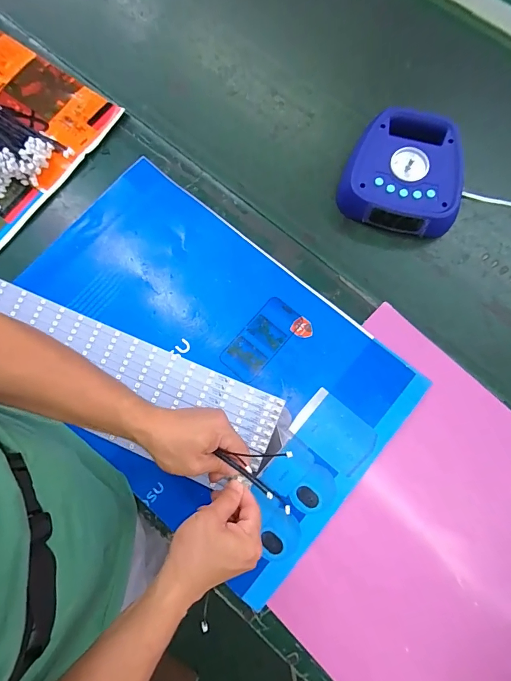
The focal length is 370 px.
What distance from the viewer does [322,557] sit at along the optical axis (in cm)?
46.4

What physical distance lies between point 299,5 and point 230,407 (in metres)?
0.720

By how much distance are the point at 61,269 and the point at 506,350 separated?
60.1 cm

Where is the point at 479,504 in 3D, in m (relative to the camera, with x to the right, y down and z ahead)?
(0.262, 0.193, 0.439)

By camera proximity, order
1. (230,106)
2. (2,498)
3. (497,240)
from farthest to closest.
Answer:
(230,106)
(497,240)
(2,498)

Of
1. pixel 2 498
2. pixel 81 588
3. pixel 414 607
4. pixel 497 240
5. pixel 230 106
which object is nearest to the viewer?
pixel 2 498

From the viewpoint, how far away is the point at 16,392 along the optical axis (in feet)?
1.037

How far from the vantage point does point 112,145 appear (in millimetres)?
556

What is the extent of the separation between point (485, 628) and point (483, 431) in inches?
8.25

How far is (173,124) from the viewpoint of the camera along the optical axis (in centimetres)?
57.4

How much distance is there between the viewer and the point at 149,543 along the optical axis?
17.70 inches

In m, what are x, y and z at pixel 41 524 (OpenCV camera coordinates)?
(-0.162, 0.140, 0.284)

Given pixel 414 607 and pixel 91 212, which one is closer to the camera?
pixel 414 607

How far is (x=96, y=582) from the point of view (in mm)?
346

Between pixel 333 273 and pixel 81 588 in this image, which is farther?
pixel 333 273

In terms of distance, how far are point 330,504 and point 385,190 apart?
40.6cm

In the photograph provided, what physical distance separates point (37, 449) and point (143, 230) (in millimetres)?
325

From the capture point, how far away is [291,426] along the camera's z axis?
47.0 cm

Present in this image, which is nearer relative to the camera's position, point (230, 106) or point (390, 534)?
point (390, 534)

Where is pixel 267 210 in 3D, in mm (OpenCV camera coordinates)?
(17, -187, 538)

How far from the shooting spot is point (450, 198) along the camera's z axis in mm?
486

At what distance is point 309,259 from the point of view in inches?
20.48

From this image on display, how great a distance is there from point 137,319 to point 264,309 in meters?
0.171
